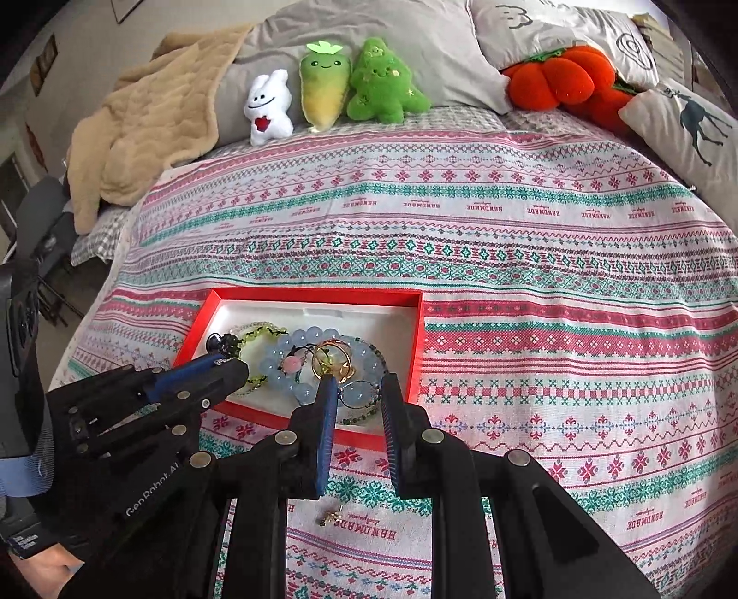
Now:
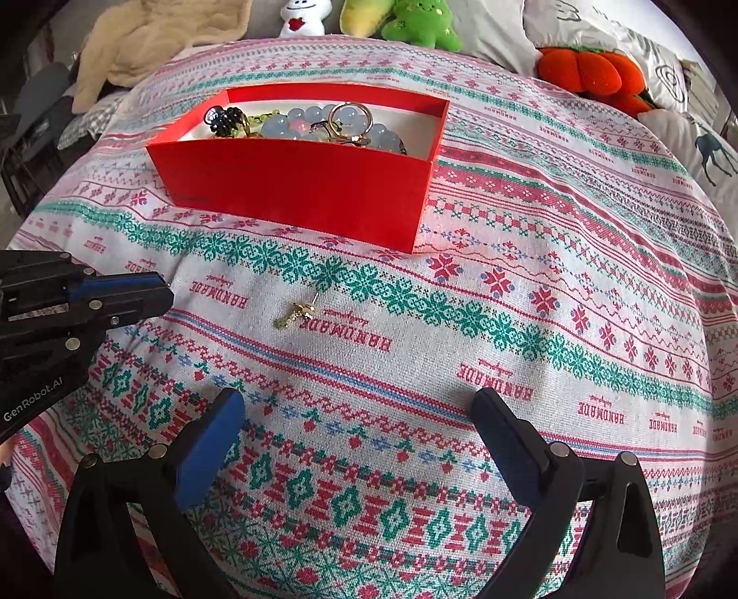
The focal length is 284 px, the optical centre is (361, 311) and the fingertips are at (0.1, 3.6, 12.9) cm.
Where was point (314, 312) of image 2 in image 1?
[342, 516]
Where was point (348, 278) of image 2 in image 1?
[361, 493]
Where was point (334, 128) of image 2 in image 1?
[322, 356]
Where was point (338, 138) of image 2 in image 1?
[327, 366]
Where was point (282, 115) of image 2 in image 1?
[274, 338]
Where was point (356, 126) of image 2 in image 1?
[339, 361]
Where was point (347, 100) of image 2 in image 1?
[327, 300]
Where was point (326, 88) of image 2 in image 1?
[305, 291]
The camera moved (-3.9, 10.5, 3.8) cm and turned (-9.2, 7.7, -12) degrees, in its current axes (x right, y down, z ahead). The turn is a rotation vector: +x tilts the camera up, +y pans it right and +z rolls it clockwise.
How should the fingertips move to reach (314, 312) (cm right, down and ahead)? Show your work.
Match in image 1: (342, 516)
Lens distortion: too large to triangulate
Depth by eye ≈ 13.1 cm
Right of the camera = (x − centre x) × depth / focal length = (314 − 361) × 13.1 / 284 = -2.2 cm
Down from the camera = (y − centre y) × depth / focal length = (312 − 311) × 13.1 / 284 = 0.0 cm
From the fingertips = (right, down, depth) − fingertips = (-2.2, 0.0, 13.1) − (0.1, 3.6, 12.9) = (-2.3, -3.6, 0.2) cm
Between the fingers? no
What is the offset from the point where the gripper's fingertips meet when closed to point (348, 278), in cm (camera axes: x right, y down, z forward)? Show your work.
Match in image 1: (361, 493)
Lens distortion: too large to triangulate
Depth by eye ≈ 13.6 cm
Right of the camera = (x − centre x) × depth / focal length = (348 − 361) × 13.6 / 284 = -0.6 cm
Down from the camera = (y − centre y) × depth / focal length = (278 − 311) × 13.6 / 284 = -1.6 cm
From the fingertips = (right, down, depth) − fingertips = (-0.6, -1.6, 13.6) − (0.1, 3.6, 12.9) = (-0.7, -5.2, 0.7) cm
Between the fingers? no
